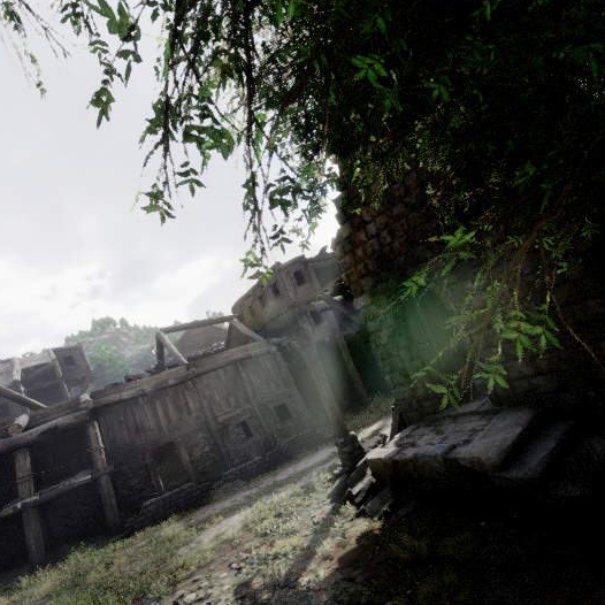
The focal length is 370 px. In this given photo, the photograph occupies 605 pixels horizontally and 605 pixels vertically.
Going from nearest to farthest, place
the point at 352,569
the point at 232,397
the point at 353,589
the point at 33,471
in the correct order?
the point at 353,589
the point at 352,569
the point at 33,471
the point at 232,397

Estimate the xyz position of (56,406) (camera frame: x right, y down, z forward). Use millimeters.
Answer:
(-10504, 4491, 15779)

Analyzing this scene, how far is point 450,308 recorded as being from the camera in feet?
29.4

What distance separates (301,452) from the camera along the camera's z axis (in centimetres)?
1514

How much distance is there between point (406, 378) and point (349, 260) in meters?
3.85

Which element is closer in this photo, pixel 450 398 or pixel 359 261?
pixel 450 398

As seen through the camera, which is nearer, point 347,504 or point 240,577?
point 240,577

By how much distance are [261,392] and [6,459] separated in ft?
36.1

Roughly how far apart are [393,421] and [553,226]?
426 inches

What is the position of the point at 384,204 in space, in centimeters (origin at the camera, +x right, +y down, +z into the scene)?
(218, -257, 976)

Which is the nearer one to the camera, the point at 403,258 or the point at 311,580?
the point at 311,580

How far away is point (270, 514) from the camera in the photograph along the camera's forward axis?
9.75 metres

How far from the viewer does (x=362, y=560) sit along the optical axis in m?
6.28

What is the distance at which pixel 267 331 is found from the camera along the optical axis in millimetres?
26883

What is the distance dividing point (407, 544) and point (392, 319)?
5616mm

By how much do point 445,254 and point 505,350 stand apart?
8.29 m

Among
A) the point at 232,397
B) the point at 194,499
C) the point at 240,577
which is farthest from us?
the point at 232,397

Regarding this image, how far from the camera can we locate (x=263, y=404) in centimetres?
1980

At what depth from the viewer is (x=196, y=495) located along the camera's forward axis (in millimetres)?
13717

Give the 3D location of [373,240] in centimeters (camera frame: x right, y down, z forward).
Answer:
(199, -170, 1029)

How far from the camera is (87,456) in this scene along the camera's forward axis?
51.1 ft

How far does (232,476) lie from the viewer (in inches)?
572

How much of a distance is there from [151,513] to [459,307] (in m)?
12.4
